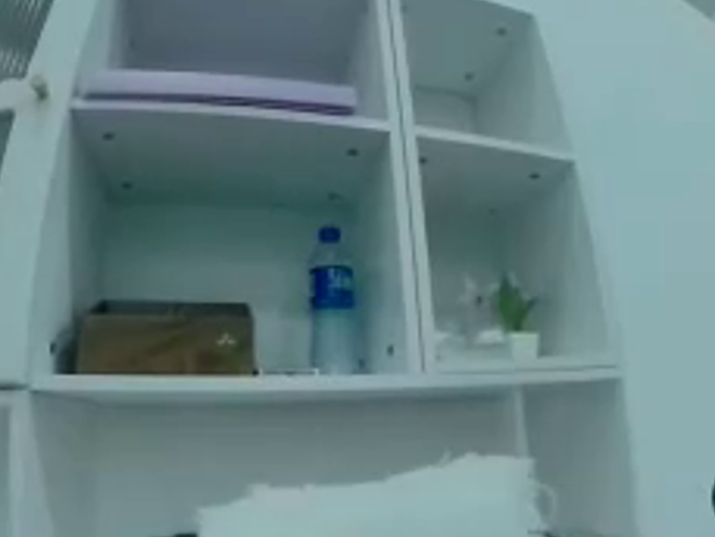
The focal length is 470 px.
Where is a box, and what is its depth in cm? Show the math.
Pixel: (126, 341)
Edges: (76, 340), (254, 340)
Size in pixels = 254 − 76 = 178 px
True size ≈ 19.9 cm
Distance from the camera = focal length × true size / size in pixels = 470 × 19.9 / 178 = 52.5 cm
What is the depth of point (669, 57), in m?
1.194
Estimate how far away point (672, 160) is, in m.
1.054
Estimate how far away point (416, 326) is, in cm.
52.4
